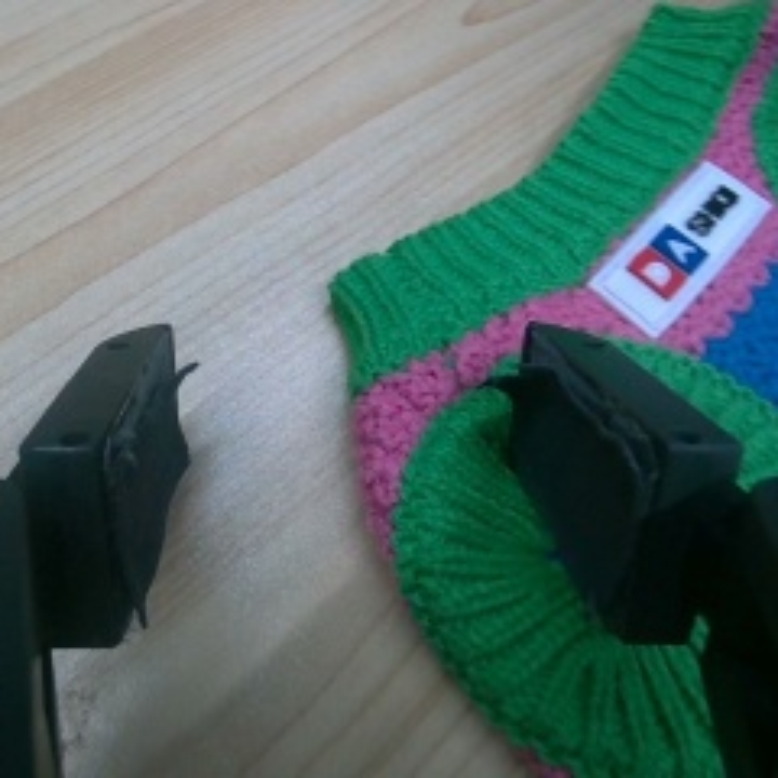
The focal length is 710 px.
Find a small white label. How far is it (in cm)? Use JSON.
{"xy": [672, 254], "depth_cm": 11.1}
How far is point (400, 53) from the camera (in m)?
0.151
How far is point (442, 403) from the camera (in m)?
0.098
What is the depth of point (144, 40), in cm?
14.8
